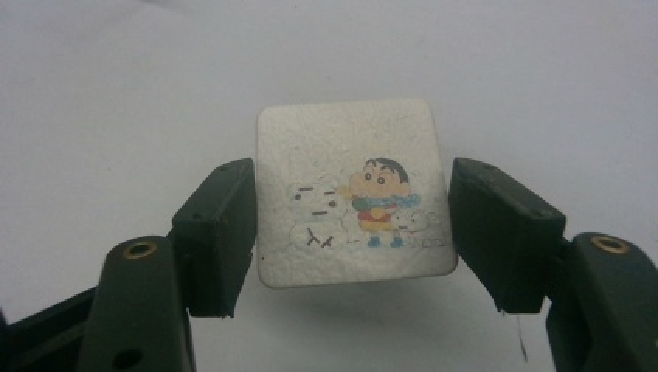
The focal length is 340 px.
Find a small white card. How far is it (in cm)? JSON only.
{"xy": [353, 191], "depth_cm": 8.9}
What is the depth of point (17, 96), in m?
0.17
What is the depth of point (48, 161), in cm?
15.2
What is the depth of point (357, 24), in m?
0.20
